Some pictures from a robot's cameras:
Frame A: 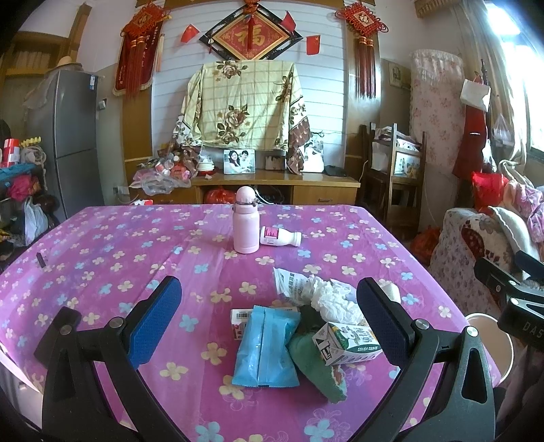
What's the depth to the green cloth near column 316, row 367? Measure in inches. Around 7.9 inches.
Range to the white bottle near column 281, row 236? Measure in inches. About 21.0 inches.
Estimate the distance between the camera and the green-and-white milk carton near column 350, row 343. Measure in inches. Somewhere near 7.4 inches.
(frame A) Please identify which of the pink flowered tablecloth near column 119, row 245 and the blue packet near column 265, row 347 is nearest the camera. I'd say the blue packet.
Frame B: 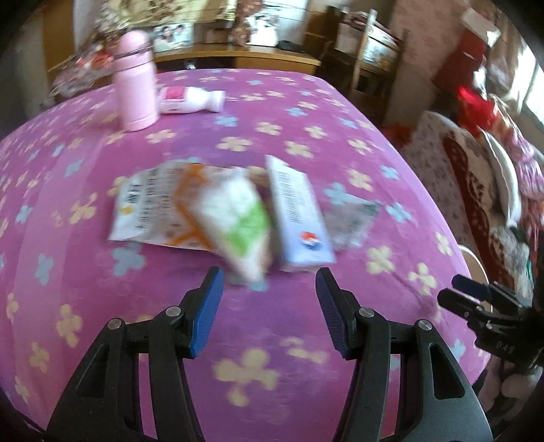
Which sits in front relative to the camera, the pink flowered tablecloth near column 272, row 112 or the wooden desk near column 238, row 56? Looks like the pink flowered tablecloth.
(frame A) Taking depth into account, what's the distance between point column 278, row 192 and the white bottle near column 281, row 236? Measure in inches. About 44.0 inches apart.
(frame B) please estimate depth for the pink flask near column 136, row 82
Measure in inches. Its depth is about 8.1 inches.
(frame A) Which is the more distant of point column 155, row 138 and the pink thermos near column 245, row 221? Point column 155, row 138 is more distant.
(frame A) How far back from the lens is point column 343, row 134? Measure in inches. 66.1 inches, roughly.
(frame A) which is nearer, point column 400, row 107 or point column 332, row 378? The closer one is point column 332, row 378.
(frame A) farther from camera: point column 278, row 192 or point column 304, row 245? Point column 278, row 192 lies farther out.
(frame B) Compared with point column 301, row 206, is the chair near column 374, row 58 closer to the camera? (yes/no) no
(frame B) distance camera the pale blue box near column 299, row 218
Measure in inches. That's 7.3 inches.
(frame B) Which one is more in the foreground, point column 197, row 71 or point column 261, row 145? Point column 261, row 145 is closest.
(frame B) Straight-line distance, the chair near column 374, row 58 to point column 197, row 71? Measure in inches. Around 47.3 inches.
